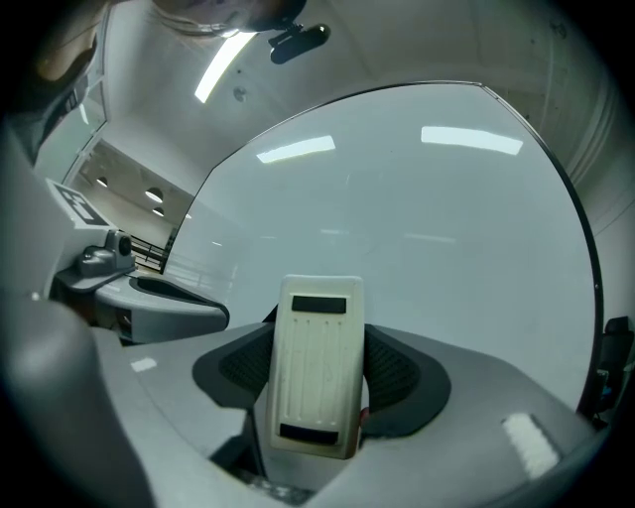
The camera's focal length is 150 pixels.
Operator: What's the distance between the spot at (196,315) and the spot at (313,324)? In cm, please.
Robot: about 9.4 cm
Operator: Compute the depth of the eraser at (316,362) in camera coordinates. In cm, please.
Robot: about 7.2 cm
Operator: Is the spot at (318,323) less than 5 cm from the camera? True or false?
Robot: false
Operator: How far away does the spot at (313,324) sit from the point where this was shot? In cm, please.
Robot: about 8.0 cm
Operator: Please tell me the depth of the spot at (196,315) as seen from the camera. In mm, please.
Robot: about 93 mm
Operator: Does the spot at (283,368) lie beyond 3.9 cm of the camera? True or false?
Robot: true
